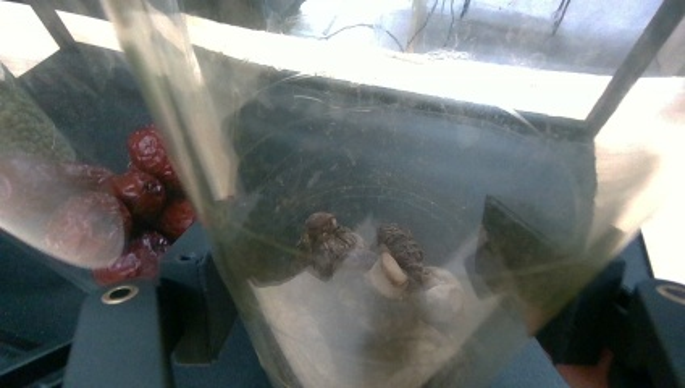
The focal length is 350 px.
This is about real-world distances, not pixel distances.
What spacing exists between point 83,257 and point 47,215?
0.61 inches

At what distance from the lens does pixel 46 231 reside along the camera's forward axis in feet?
0.336

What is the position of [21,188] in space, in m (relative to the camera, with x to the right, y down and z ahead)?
(-0.091, -0.001, 0.099)

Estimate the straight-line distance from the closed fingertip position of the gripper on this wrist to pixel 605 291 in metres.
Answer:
0.063

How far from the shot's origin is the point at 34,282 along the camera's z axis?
0.497 ft

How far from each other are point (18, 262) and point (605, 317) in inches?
8.53

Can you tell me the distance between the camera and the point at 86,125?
0.694ft

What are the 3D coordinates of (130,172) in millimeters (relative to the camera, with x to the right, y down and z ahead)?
(-75, -8, 124)

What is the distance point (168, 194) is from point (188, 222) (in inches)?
0.54

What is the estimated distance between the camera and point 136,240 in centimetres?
11.9

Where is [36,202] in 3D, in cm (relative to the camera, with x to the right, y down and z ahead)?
(-8.9, 0.3, 10.1)

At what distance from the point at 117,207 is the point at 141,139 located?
1.23 inches

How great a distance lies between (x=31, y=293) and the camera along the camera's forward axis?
0.149m

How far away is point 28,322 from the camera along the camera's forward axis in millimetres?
141

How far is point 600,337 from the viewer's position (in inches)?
2.66

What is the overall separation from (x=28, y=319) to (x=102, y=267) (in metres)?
0.061

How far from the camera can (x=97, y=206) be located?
105mm

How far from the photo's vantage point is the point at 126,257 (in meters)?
0.117
